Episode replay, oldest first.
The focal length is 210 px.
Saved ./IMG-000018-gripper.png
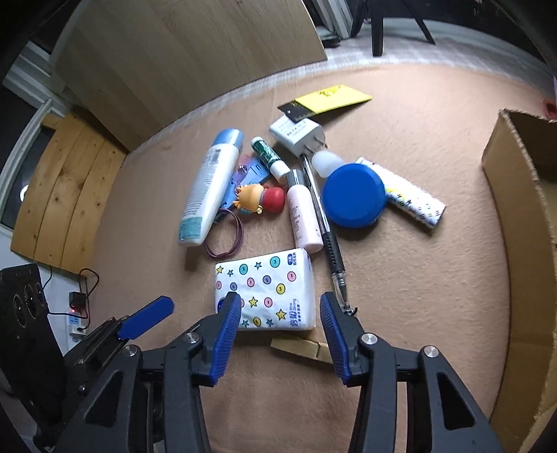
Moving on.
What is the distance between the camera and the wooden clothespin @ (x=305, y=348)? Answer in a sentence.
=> The range from the camera to the wooden clothespin @ (x=305, y=348) is 5.4 inches.
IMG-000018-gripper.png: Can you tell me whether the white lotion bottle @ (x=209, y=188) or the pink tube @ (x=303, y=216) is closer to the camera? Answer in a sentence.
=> Comparing the white lotion bottle @ (x=209, y=188) with the pink tube @ (x=303, y=216), the nearer to the camera is the pink tube.
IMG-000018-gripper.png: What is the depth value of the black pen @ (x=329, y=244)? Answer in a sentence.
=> Relative to the camera, the black pen @ (x=329, y=244) sits at a depth of 6.0 inches.
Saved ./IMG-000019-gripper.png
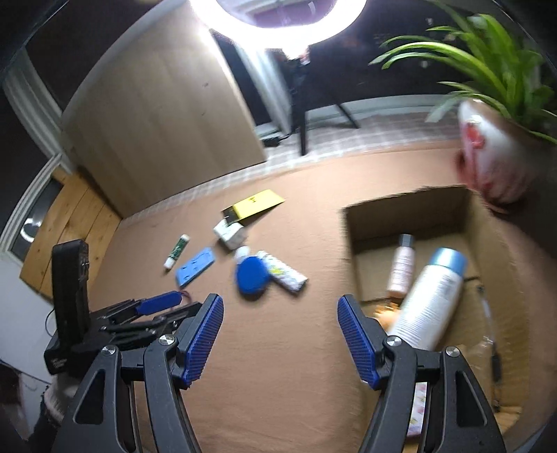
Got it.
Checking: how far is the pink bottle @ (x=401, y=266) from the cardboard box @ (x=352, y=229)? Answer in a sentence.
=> The cardboard box @ (x=352, y=229) lies at a distance from the pink bottle @ (x=401, y=266) of about 2.9 inches.
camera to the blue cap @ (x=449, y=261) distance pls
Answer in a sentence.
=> From where the picture was taken, the blue cap @ (x=449, y=261) is about 6.6 inches away.
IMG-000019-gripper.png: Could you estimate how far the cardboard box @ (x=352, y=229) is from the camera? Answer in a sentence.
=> Looking through the camera, the cardboard box @ (x=352, y=229) is about 9.5 inches away.
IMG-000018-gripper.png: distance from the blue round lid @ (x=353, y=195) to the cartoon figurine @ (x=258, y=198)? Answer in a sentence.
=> The distance from the blue round lid @ (x=353, y=195) to the cartoon figurine @ (x=258, y=198) is 3.3 inches.
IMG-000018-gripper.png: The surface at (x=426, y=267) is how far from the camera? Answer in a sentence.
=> In camera coordinates, the surface at (x=426, y=267) has a depth of 5.0 inches.
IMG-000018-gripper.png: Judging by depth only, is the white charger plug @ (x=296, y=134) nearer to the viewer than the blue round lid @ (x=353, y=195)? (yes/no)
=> No.
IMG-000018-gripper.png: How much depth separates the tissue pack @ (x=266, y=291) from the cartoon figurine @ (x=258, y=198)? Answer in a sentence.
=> Compared with the tissue pack @ (x=266, y=291), the cartoon figurine @ (x=258, y=198) is farther from the lens by 1.8 inches.
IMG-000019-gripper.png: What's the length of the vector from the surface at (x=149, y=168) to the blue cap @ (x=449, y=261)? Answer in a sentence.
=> The distance from the surface at (x=149, y=168) to the blue cap @ (x=449, y=261) is 25.0 inches.
